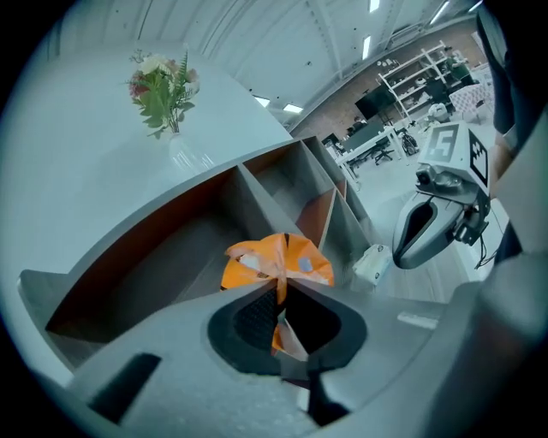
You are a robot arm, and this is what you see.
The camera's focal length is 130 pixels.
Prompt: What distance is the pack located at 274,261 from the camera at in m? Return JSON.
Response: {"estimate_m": 0.107}

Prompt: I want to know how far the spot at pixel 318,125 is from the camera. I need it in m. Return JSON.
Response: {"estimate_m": 3.803}

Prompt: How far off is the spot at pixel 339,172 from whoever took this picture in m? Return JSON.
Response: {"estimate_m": 0.615}

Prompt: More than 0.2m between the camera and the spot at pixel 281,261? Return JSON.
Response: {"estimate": false}

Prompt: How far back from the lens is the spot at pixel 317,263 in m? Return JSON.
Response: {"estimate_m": 0.132}

